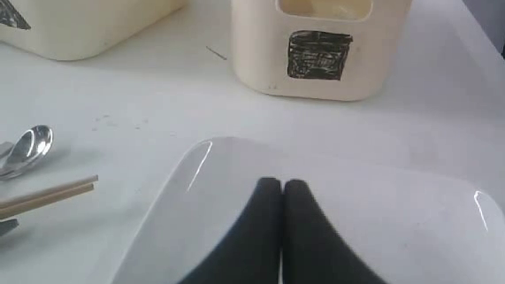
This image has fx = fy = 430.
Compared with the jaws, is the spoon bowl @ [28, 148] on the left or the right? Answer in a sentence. In the photo, the spoon bowl @ [28, 148] is found to the left of the gripper.
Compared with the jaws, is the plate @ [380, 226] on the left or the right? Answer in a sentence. In the photo, the plate @ [380, 226] is found to the right of the gripper.
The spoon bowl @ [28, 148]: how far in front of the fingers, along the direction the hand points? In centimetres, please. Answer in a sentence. Projected onto the approach axis, the distance from the fingertips to the spoon bowl @ [28, 148] comes to 22.3 cm.
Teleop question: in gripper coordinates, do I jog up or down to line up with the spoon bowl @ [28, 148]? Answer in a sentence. For pointing at the spoon bowl @ [28, 148], the required vertical shift in the end effector's frame is down.
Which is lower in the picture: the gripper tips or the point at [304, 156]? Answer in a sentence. In the picture, the gripper tips appear lower than the point at [304, 156].
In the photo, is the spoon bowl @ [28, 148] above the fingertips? Yes.
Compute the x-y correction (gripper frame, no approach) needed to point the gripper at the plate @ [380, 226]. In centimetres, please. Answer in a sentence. Aligning the claw with the plate @ [380, 226] in the tool frame takes 7.6 cm right and 13.4 cm down.
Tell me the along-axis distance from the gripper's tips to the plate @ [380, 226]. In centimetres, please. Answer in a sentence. The approach-axis offset between the TCP and the plate @ [380, 226] is 16.8 cm.
